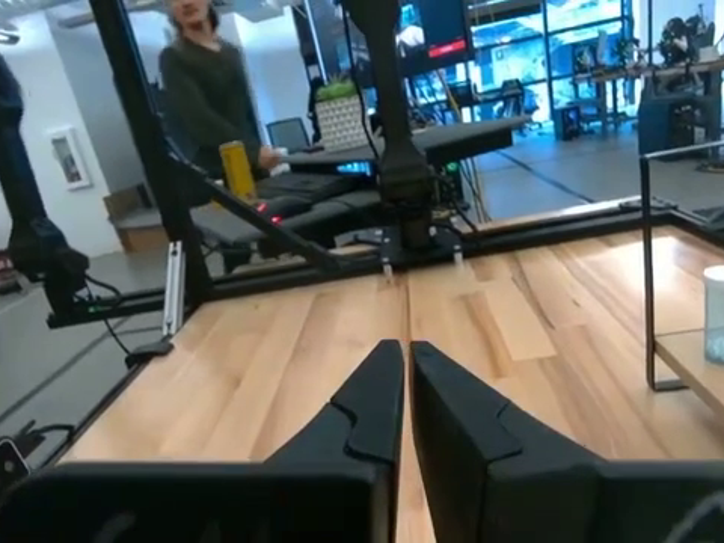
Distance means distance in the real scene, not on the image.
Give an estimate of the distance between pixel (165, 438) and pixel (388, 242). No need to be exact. 0.5 m
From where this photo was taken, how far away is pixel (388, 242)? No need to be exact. 0.8 m
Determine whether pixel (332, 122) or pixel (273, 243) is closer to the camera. pixel (273, 243)
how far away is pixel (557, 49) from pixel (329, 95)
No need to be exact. 3.7 m
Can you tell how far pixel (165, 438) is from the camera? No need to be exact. 0.4 m
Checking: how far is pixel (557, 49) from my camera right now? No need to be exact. 4.2 m
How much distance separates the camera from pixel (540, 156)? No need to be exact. 4.3 m
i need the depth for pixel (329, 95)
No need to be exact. 1.2 m
